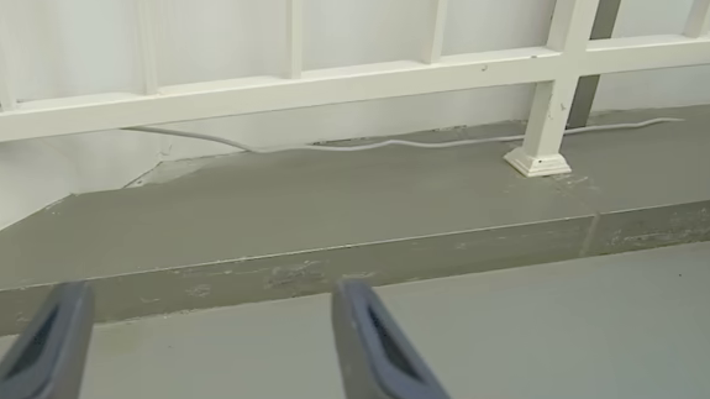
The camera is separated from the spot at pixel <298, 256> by 32.5 inches.
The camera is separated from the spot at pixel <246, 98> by 32.8 inches.
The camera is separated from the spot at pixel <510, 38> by 48.0 inches.
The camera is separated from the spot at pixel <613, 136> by 46.7 inches.
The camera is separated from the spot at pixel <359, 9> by 43.6 inches.
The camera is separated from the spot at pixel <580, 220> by 37.2 inches.
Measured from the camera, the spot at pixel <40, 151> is 34.2 inches away.
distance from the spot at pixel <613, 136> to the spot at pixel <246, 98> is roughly 26.5 inches
